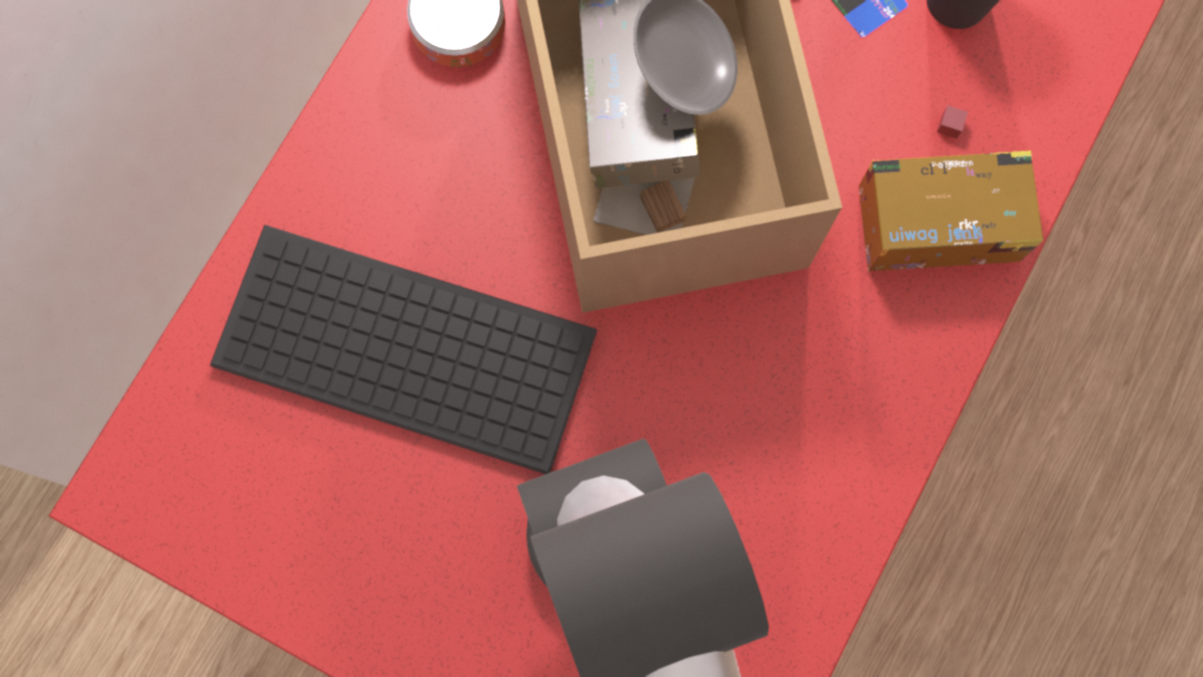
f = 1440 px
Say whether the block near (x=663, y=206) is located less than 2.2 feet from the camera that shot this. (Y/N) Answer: N
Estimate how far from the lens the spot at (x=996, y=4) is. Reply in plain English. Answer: 4.1 feet from the camera.
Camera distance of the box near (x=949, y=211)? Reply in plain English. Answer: About 3.9 feet from the camera.
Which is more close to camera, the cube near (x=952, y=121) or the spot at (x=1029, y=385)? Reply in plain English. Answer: The cube near (x=952, y=121), I think.
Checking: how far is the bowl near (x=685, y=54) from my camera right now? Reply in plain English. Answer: About 3.9 feet from the camera.
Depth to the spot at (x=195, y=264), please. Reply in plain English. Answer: That's 5.8 feet.
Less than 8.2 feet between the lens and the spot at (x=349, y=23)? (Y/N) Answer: Y
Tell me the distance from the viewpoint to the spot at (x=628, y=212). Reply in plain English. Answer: 4.1 feet, roughly.
